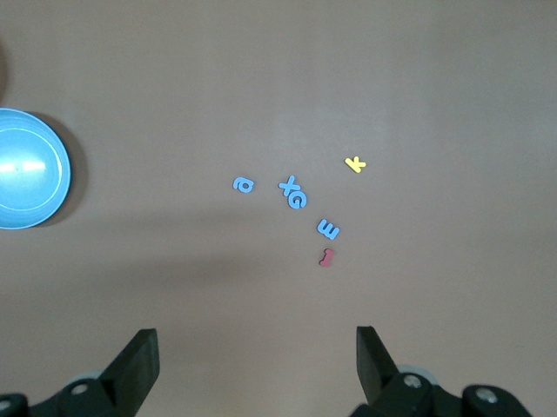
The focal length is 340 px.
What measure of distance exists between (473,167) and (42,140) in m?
0.751

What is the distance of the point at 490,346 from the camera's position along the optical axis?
2.117 ft

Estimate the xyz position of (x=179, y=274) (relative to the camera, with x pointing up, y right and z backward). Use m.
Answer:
(-0.117, -0.180, -0.603)

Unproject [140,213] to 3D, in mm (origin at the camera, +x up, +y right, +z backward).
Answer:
(-6, -244, -587)

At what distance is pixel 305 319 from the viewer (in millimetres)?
622

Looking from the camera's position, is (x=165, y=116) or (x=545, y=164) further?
(x=545, y=164)

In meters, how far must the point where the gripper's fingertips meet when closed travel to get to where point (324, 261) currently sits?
0.456

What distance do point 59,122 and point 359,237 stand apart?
554mm

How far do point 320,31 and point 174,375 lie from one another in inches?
26.37

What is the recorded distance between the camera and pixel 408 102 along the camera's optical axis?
1.925ft

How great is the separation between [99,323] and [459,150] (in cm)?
72.1

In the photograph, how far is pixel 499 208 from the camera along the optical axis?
0.616 meters

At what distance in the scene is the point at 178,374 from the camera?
0.623 m

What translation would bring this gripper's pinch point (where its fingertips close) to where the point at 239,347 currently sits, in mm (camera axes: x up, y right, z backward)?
(-195, -64, -459)

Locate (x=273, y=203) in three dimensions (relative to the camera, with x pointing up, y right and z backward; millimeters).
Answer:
(11, -12, -596)

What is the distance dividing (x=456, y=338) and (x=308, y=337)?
286mm

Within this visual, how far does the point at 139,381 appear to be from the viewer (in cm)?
12.9

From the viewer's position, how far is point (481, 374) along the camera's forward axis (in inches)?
25.65

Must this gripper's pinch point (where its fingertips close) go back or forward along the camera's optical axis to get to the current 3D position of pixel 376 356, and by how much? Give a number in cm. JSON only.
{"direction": "back", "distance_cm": 4.3}

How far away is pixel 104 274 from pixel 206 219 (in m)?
0.208

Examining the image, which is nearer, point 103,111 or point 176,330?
point 103,111

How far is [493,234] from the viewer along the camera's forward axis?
62.0cm

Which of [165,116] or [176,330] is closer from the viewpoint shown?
[165,116]

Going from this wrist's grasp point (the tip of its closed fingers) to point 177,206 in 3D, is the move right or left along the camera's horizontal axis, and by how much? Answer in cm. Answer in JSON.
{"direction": "left", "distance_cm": 16.8}

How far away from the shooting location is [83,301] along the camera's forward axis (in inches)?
23.62
